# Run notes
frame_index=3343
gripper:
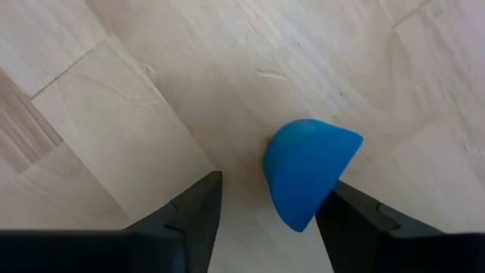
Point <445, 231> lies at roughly 11.4 centimetres from the camera.
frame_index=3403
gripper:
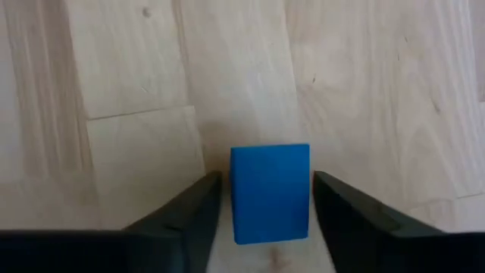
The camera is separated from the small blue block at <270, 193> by 9.1 centimetres.
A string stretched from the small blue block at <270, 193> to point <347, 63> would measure 7.4 centimetres.
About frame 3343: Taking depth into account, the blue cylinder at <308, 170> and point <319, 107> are 3.5 centimetres apart.
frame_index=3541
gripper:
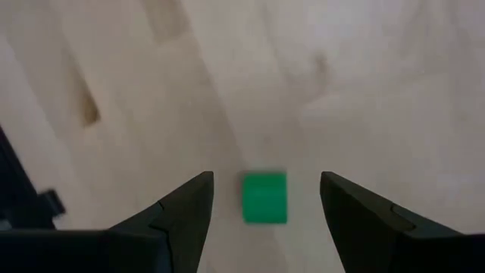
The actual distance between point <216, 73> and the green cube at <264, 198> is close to 9.3 centimetres.
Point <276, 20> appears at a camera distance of 16.2 centimetres.
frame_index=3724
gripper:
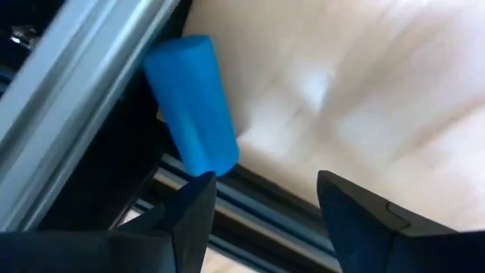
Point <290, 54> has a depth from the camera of 11.1 centimetres.
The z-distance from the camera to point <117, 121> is 12.1 centimetres.
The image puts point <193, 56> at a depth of 10.0 centimetres.
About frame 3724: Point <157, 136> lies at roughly 13.4 centimetres from the camera.
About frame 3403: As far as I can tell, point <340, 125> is 11.8 centimetres from the camera.
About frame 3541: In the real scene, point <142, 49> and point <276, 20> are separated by 9.9 centimetres, point to point.
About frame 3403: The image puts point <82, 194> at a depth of 10.7 centimetres.
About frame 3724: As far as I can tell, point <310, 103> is 12.3 centimetres from the camera.
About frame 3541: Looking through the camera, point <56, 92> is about 19.7 centimetres away.
